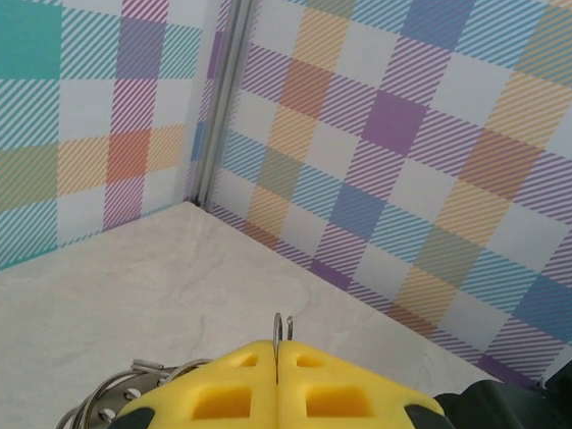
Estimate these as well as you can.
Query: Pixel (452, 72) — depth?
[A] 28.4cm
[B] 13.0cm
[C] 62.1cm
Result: [C]
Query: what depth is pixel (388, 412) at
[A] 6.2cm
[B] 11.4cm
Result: [A]
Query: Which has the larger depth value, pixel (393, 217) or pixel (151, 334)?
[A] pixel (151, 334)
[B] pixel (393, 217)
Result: [B]
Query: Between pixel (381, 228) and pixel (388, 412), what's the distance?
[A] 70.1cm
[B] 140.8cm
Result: [A]
